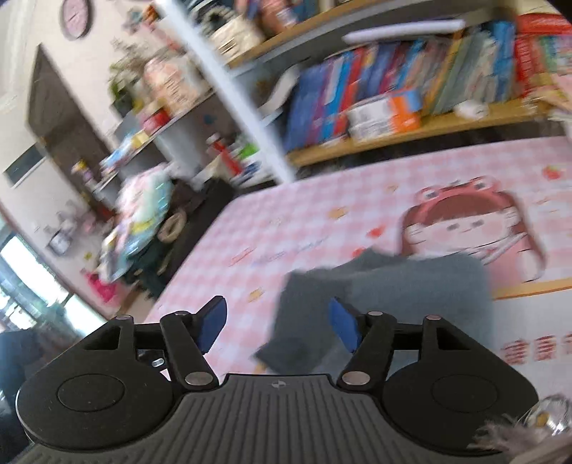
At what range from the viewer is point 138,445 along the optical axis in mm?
33

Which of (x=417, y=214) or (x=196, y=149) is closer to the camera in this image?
(x=417, y=214)

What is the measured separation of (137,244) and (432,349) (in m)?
0.733

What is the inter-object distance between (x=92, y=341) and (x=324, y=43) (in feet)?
2.288

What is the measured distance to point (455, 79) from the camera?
38.1cm

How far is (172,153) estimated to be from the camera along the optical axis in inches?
33.85

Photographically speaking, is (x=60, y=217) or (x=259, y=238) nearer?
(x=259, y=238)

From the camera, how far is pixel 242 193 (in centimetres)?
81.8

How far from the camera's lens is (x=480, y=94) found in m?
0.372

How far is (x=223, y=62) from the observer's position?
0.491 meters

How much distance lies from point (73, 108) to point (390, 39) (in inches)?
79.63

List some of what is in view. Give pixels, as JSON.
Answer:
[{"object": "grey garment", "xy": [393, 286]}]

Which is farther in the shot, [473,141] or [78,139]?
[78,139]

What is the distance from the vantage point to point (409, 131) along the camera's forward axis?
468 mm

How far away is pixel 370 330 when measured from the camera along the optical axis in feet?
0.263

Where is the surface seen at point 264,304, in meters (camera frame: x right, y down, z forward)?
(-0.020, 0.100, 0.394)

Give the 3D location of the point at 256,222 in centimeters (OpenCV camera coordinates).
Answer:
(-4.9, -3.7, 60.2)

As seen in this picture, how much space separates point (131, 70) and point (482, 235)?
3.338ft
